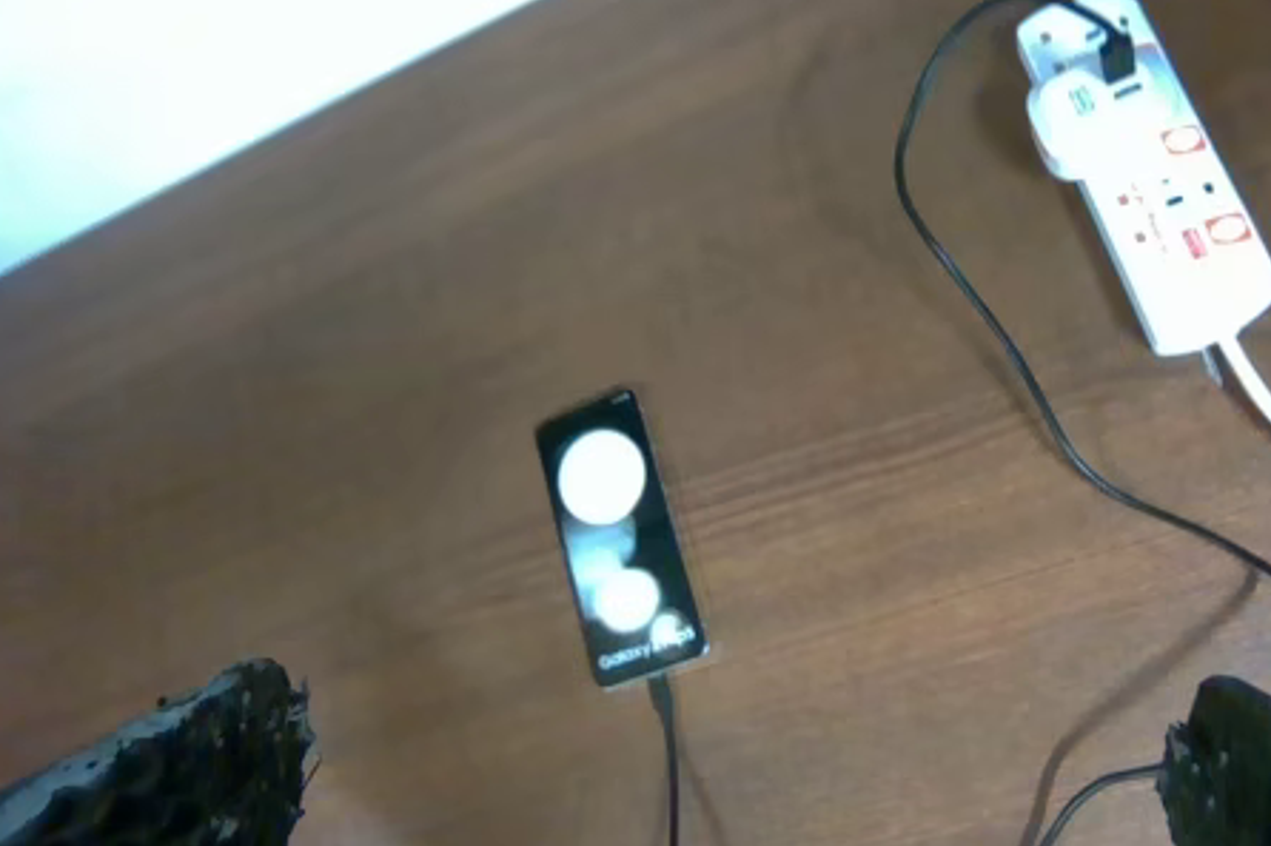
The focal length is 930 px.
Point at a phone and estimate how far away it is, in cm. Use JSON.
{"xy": [614, 517], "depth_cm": 54.6}
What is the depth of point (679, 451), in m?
0.550
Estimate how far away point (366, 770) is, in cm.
55.7
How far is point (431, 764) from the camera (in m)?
0.545
